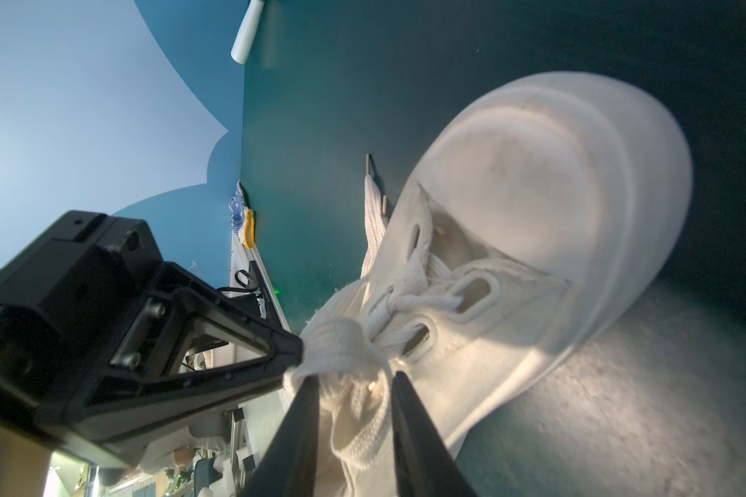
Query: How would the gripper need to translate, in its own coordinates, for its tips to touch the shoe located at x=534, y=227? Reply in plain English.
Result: The move is 58 millimeters to the right, 48 millimeters up and 16 millimeters forward.
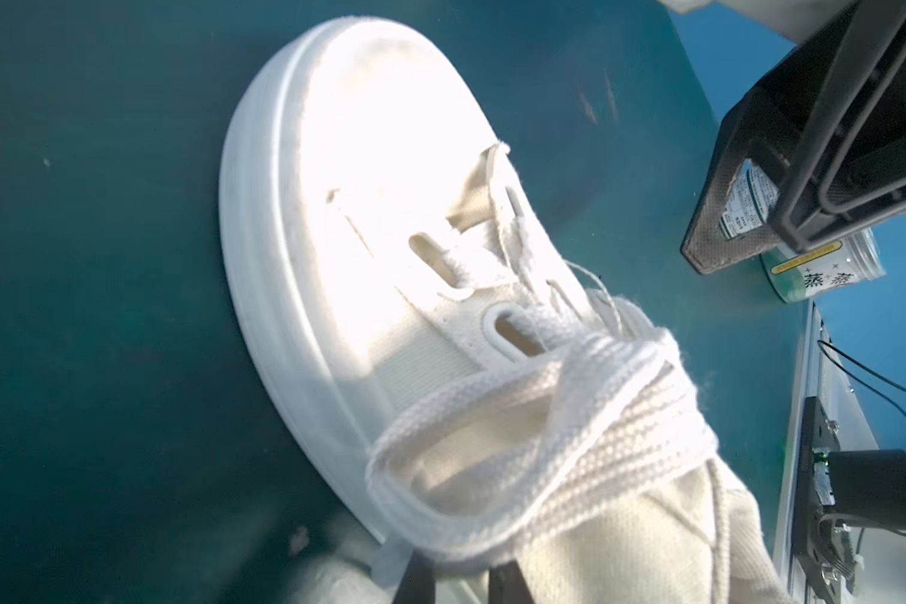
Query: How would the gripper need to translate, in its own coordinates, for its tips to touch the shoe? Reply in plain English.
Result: The move is 5 millimeters to the right, 37 millimeters up and 5 millimeters forward.
